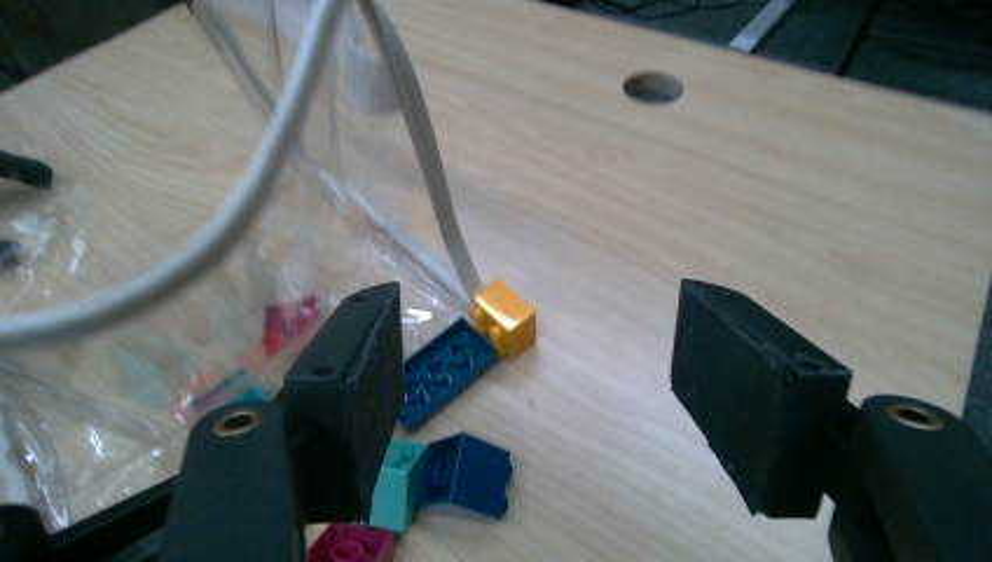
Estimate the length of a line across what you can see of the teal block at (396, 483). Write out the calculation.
Actual size ≈ 4.1 cm
Edges: (389, 531), (404, 441)
Size in the image = √((404 - 389)² + (531 - 441)²) = 91 px
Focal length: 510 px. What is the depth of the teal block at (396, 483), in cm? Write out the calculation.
Depth = focal length × actual size / size in the image = 510 × 4.1 / 91 = 23.0 cm
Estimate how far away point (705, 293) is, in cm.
8.9
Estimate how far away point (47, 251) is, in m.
0.369
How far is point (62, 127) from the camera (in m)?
0.463
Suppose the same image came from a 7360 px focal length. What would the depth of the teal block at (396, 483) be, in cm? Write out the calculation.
Depth = focal length × actual size / size in the image = 7360 × 4.1 / 91 = 331.6 cm
